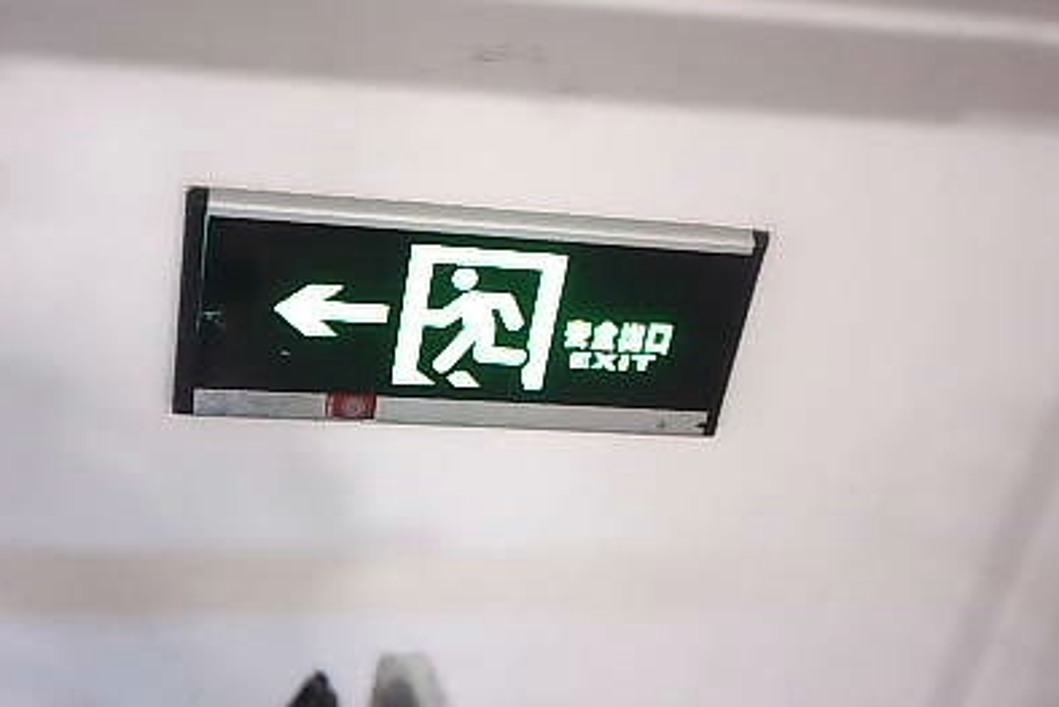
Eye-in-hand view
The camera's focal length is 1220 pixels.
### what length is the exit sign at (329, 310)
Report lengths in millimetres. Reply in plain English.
The estimate for the length of the exit sign at (329, 310) is 383mm.

